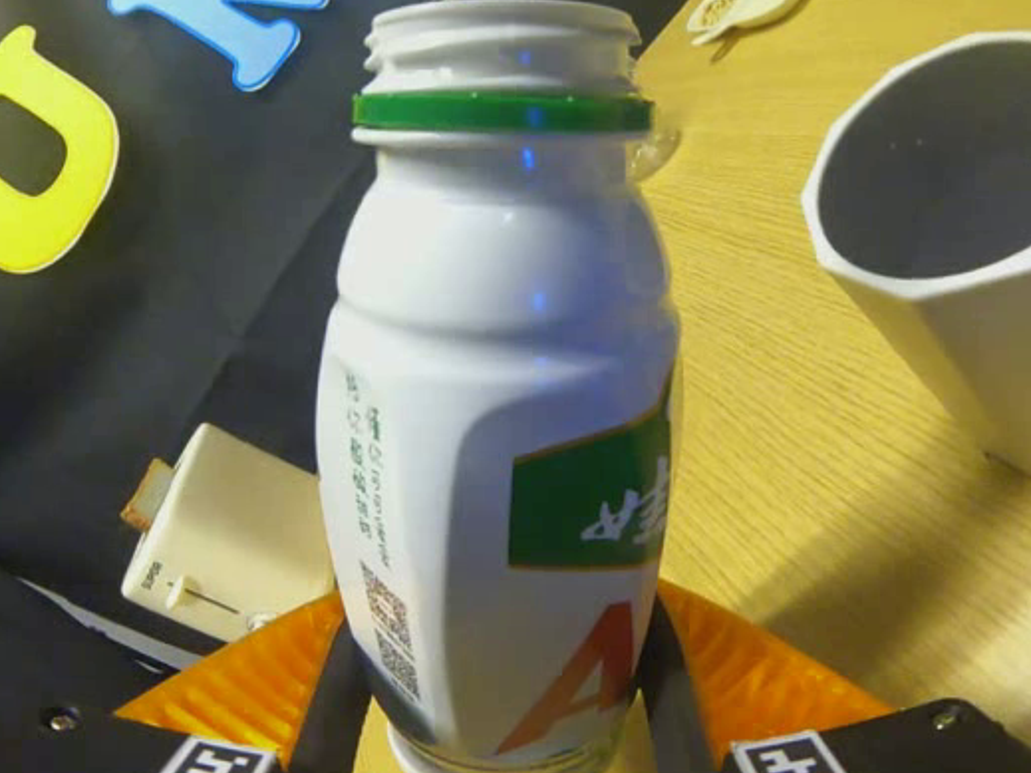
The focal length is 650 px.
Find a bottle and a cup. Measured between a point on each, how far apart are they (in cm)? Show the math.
Bottle: at (493, 406), depth ≈ 7.5 cm
Cup: at (1024, 114), depth ≈ 12.0 cm
Gap across the image ≈ 15.3 cm
Depth gap = 12.0 − 7.5 = 4.5 cm
Total distance = √(gap across the image² + depth gap²) = √(15.3² + 4.5²) = 15.9 cm
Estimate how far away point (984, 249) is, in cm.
15.0
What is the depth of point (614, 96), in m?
0.076
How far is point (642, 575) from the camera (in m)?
0.094
